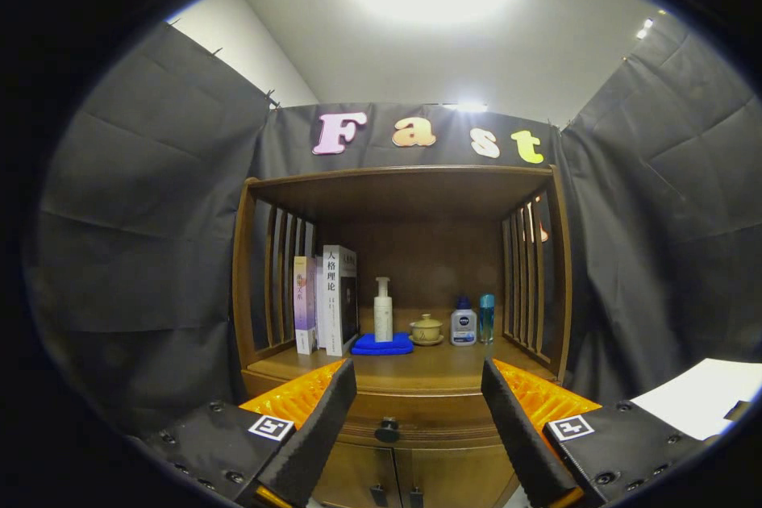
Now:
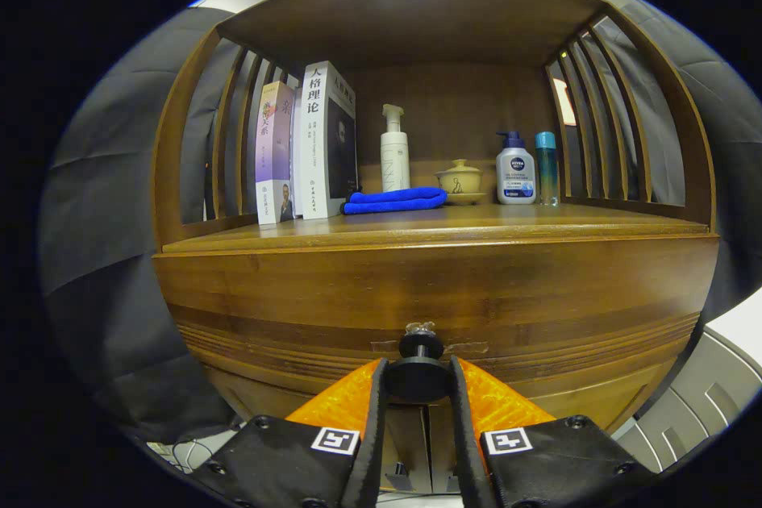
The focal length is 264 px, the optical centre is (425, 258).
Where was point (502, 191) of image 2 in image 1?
[453, 338]
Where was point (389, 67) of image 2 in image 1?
[382, 226]
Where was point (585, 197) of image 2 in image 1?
[512, 338]
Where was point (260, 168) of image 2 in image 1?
[298, 319]
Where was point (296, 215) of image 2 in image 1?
[319, 347]
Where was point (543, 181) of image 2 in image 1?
[482, 330]
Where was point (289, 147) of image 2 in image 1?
[315, 305]
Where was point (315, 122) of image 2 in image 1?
[333, 298]
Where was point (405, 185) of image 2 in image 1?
[389, 334]
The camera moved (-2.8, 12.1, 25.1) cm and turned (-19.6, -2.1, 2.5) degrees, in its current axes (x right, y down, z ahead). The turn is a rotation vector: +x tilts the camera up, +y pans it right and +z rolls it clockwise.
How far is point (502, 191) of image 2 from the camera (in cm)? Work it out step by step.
In image 1: (453, 338)
Lens distortion: too large to triangulate
Estimated depth ≈ 39.4 cm
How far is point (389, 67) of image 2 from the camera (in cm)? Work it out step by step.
In image 1: (382, 226)
Lens distortion: too large to triangulate
Estimated depth ≈ 40.9 cm
